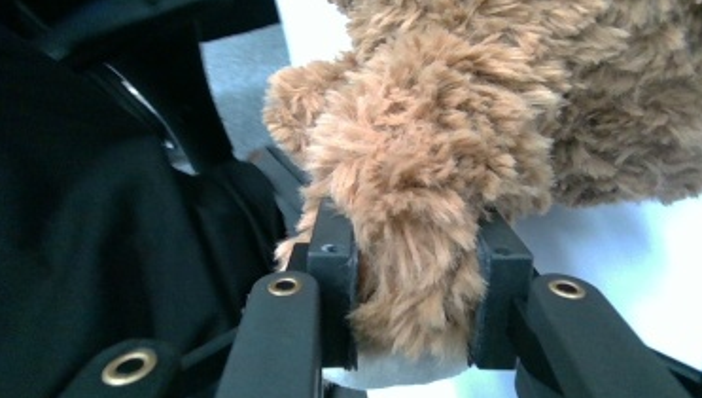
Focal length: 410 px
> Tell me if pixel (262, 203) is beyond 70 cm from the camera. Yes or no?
no
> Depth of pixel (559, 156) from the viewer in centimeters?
12.2
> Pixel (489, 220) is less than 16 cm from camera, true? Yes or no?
yes
